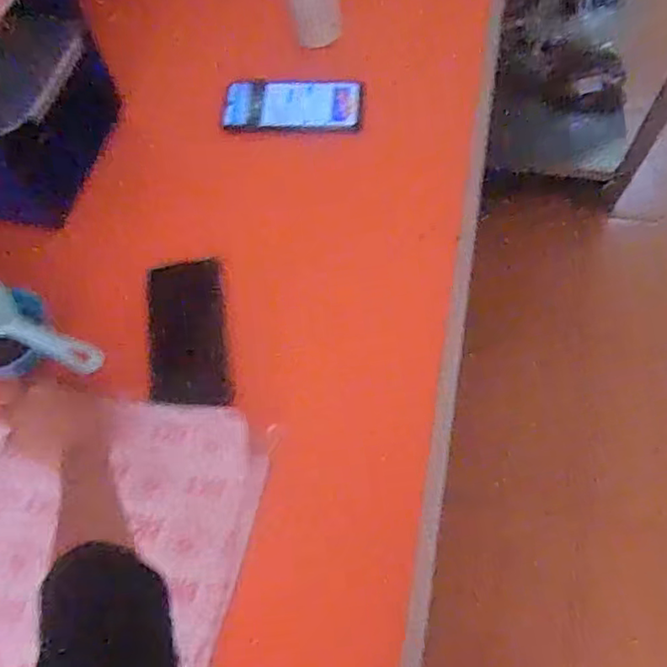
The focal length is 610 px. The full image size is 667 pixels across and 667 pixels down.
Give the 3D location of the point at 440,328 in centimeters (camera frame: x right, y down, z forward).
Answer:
(10.7, -0.5, 61.0)

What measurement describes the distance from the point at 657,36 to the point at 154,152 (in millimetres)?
1067

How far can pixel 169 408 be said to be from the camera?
0.57 metres

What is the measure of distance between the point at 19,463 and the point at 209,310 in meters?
0.22

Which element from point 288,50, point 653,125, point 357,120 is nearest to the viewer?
point 357,120

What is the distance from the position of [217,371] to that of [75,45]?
0.38 m

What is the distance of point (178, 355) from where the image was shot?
0.59m

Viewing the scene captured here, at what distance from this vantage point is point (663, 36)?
1.20 meters

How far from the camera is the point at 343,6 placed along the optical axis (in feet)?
2.67

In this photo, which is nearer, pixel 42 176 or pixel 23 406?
pixel 23 406

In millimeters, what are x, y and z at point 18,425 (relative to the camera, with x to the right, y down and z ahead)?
(-279, 81, 538)

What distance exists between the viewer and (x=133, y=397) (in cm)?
56.9

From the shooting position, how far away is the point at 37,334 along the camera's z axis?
0.57m

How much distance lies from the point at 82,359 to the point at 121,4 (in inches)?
19.27

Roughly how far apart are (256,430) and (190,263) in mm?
196

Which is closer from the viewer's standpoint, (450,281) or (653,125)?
(450,281)

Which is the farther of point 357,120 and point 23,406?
point 357,120

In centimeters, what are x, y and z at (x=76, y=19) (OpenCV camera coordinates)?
(-26.8, -32.7, 63.4)

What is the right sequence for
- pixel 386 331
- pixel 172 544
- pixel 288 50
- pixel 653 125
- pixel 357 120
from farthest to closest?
pixel 653 125, pixel 288 50, pixel 357 120, pixel 386 331, pixel 172 544

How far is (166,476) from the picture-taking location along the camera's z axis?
0.55m

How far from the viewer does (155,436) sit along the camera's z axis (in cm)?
55.8

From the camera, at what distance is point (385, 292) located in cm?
62.8

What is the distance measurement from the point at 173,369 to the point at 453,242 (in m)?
0.31
